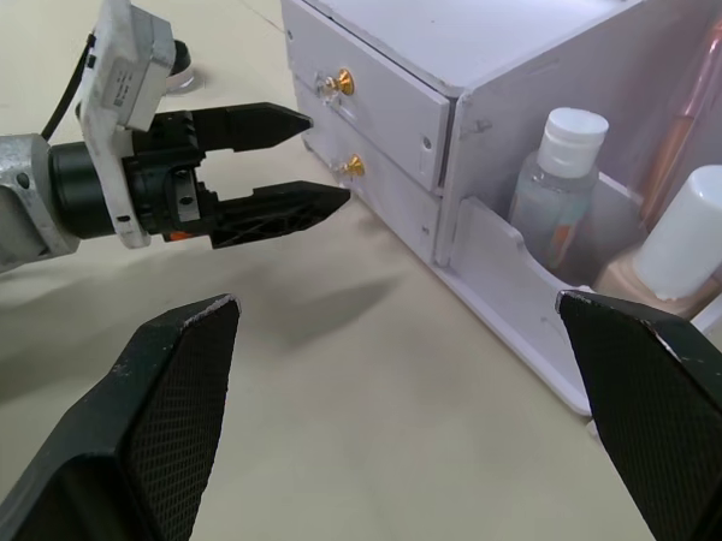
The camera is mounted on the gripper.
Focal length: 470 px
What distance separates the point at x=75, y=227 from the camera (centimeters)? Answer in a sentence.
The z-distance from the camera to the point at x=75, y=227 is 22.1 centimeters.

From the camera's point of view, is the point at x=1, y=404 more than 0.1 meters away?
Yes

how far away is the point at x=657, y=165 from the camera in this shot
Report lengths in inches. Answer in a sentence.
From the viewpoint of this photo, the point at x=657, y=165 is 7.8 inches away.

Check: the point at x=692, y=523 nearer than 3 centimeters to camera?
No

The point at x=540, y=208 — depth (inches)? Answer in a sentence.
Looking through the camera, the point at x=540, y=208 is about 8.0 inches away.

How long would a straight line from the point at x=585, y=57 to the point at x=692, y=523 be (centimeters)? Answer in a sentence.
From the point at x=585, y=57 to the point at x=692, y=523 it is 19.9 centimeters.

